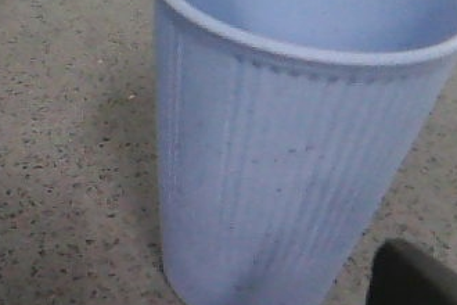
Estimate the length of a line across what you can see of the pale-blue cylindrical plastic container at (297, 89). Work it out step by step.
Actual span ≈ 6.8 cm
Opposite edges: (155, 47), (389, 181)
Apparent span = √((389 - 155)² + (181 - 47)²) = 270 px
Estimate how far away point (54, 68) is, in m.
0.331
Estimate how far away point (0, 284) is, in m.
0.218
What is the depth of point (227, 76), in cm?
15.3
